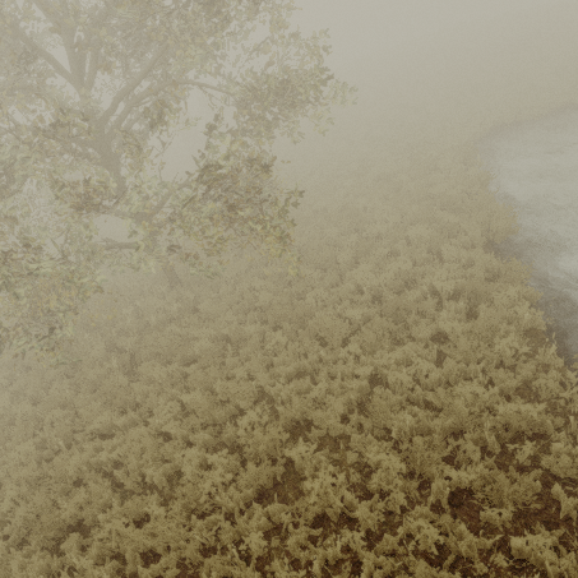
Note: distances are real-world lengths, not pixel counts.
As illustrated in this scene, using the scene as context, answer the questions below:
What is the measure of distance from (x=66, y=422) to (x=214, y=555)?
210 inches

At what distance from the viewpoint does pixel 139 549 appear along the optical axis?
20.1 ft

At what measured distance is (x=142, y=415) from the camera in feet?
29.1

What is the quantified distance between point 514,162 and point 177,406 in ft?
46.6

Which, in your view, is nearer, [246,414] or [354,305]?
[246,414]

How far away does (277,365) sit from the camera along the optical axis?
905 centimetres

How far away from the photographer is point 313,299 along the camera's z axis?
34.4ft

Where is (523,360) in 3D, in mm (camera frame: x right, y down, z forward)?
(4210, 1339, 7887)

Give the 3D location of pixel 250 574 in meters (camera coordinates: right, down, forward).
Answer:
(-0.54, 4.01, 5.42)

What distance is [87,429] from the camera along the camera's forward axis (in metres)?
8.36

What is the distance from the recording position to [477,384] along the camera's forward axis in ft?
24.0

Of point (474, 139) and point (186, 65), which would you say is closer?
point (186, 65)

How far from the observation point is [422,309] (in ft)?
30.5

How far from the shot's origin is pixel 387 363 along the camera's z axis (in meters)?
8.15

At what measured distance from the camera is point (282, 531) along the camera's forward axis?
5997mm

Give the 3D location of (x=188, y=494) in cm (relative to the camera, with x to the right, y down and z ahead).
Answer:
(-171, 347, 650)

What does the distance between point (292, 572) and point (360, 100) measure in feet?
98.1

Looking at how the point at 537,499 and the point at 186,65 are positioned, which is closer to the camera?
the point at 537,499

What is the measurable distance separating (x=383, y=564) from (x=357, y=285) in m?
6.85

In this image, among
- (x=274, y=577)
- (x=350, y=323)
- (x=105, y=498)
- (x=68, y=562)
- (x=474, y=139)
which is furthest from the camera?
(x=474, y=139)

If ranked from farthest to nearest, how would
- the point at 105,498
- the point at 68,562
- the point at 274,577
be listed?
the point at 105,498
the point at 68,562
the point at 274,577

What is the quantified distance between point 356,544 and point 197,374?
4716 mm
